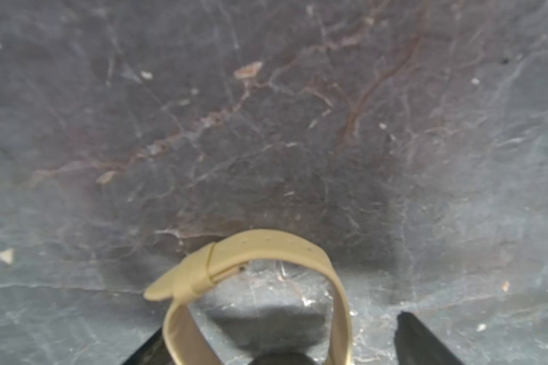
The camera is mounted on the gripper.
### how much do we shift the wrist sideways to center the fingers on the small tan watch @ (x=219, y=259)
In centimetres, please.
Left: 2.2 centimetres.

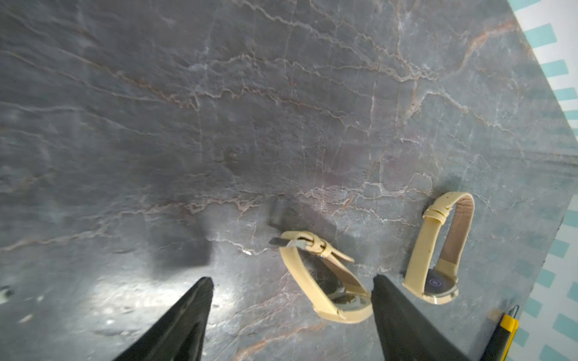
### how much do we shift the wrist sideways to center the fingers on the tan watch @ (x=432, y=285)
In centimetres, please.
Right: 11.6 centimetres.

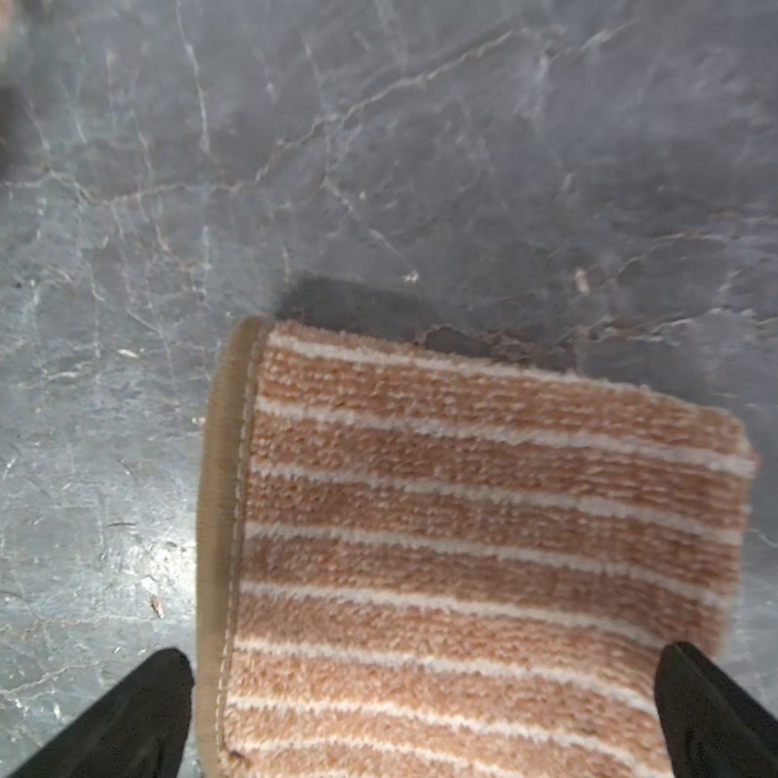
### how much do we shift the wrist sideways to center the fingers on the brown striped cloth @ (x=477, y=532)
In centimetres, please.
Right: 1.1 centimetres.

